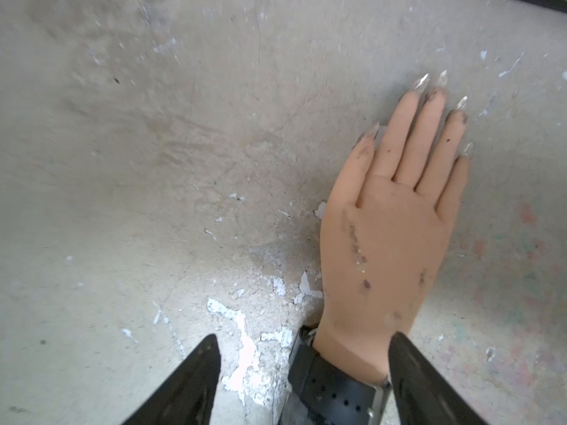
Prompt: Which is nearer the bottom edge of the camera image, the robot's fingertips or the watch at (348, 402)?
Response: the watch at (348, 402)

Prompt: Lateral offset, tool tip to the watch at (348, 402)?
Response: right: 0.9 in

